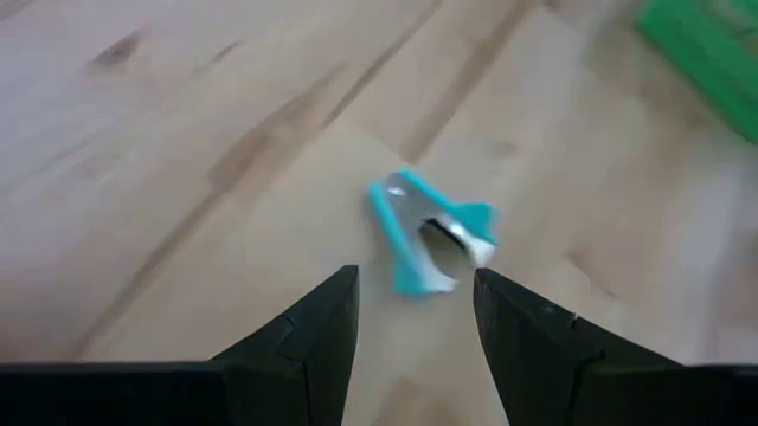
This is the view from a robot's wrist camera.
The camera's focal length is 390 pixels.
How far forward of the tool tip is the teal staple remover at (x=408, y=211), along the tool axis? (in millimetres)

It's 83 mm.

